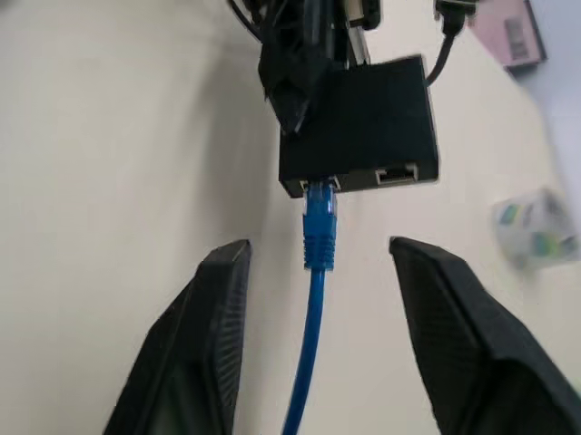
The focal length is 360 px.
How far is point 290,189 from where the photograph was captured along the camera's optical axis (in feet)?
0.465

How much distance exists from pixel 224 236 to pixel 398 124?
0.120m

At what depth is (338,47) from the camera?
162 mm

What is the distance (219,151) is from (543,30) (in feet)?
3.069

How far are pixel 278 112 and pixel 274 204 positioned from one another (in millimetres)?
106

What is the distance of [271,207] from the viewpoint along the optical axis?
0.237 metres

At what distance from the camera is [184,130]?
0.217 metres

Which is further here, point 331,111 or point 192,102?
point 192,102

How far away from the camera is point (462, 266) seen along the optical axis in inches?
3.00

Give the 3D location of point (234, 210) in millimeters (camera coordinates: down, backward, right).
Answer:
(-4, -221, -31)

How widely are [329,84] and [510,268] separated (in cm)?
40.1

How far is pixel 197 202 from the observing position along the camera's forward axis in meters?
0.207

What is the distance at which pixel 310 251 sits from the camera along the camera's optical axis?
135 millimetres

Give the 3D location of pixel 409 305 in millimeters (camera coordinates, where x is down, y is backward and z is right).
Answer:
(22, -91, 31)

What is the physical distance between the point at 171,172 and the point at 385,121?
0.408ft

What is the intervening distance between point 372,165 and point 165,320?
8.9 centimetres

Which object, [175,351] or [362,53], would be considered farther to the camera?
[362,53]

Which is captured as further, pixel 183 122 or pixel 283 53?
pixel 183 122

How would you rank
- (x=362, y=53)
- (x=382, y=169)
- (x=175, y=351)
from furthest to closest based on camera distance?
1. (x=362, y=53)
2. (x=382, y=169)
3. (x=175, y=351)

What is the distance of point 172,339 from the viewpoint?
0.209ft

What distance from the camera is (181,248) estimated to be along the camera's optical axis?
7.53 inches

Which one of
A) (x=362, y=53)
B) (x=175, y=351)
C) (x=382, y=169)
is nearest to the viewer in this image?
(x=175, y=351)

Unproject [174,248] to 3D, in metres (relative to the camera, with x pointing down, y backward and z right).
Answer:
(0.016, -0.189, -0.059)
